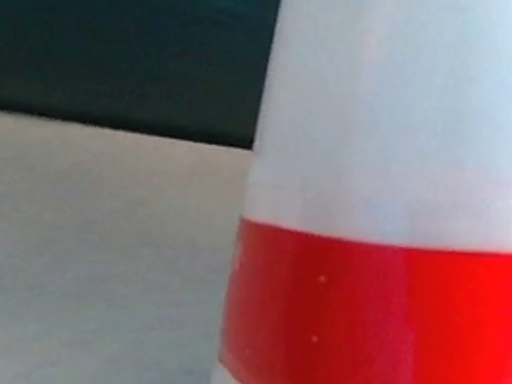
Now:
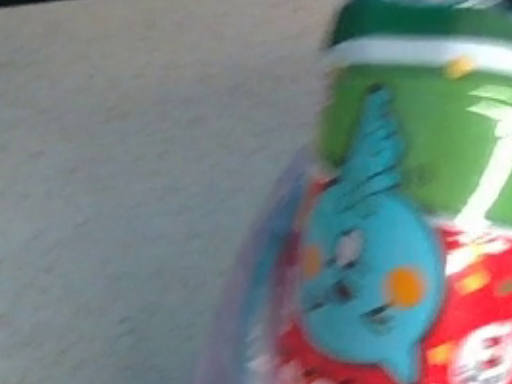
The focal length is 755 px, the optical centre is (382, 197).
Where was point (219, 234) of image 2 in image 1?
[208, 377]
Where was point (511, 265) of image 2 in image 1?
moved
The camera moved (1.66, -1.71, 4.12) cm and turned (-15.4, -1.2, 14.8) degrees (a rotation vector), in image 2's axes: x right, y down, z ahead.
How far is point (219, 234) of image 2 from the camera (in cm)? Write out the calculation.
In image 1: (208, 377)
Lens distortion: small
Without the rotation = (208, 377) rotated by (15.4, 1.2, -14.8) degrees = (254, 207)
Disparity in x = 254 - 219 = 35 px
Pixels from centre = 254 - 382 = -128 px
Depth = (focal length * move right - pixels from centre * move ahead) / disparity = (755 * 1.66 - (-128) * 4.12) / 35 = (1253.3 - (-527.36)) / 35 = 1780.66 / 35 = 50.9 cm
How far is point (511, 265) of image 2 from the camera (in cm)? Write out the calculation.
In image 1: it moved, so can't triangulate
Estimated depth ≈ 17.1 cm
